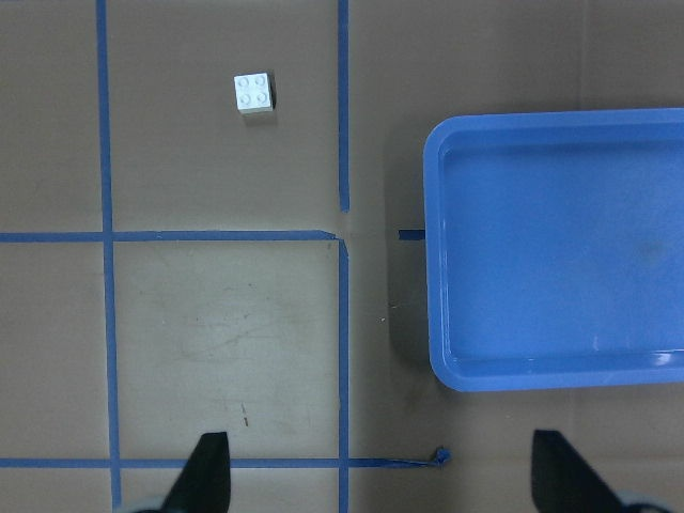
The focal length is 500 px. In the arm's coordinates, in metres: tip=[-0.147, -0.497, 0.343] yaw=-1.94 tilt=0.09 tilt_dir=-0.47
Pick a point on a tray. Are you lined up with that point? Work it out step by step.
Tray: pixel (554, 208)
Where the gripper would land: (356, 306)
Error right in the image ≈ 0.202 m
Error up in the image ≈ 0.098 m
Image right, in the arm's axes = (cos(yaw), sin(yaw)) = (cos(-1.94), sin(-1.94)) = (-0.361, -0.933)
Image up, in the arm's axes = (-sin(yaw), cos(yaw)) = (0.933, -0.361)
Move = error right × image right + error up × image up = 0.202 × (-0.361, -0.933) + 0.098 × (0.933, -0.361) = (0.019, -0.224) m
New position = tip + move = (-0.147, -0.497) + (0.019, -0.224) = (-0.128, -0.721) m
Length of the move = √(0.019² + (-0.224)²) = 0.225 m
Lined up (within 0.02 m)? 0.225 ≥ 0.02, so no
